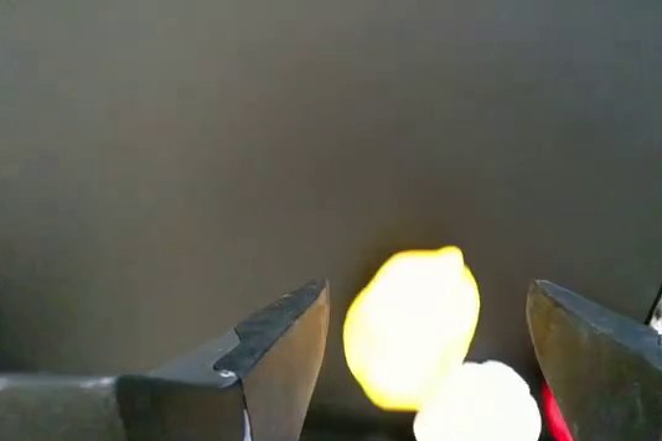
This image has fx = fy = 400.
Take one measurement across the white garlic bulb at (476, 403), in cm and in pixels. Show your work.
Real span ≈ 5.5 cm
Endpoints: (424, 403), (536, 403)
Span in the image = 536 - 424 = 112 px
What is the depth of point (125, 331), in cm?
17.5
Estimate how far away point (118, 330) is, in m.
0.174
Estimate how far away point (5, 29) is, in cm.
13.3
